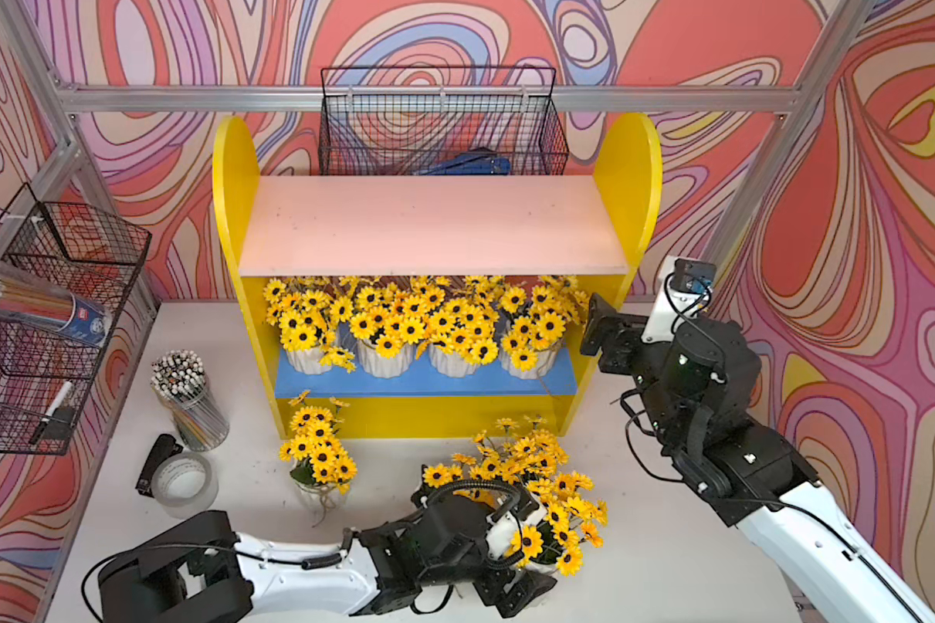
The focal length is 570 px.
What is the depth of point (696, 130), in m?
0.976
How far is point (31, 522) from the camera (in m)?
0.861
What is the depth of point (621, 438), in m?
1.008
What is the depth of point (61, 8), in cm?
81.9
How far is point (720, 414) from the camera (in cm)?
49.1
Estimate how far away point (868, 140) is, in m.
0.797
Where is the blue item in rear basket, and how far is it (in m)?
(485, 161), 0.896 m
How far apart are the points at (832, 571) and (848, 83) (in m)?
0.775
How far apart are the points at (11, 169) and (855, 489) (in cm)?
131.5
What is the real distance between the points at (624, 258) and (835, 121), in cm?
46.8
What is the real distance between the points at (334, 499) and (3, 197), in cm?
63.6
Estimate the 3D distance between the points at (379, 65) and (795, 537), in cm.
82.6
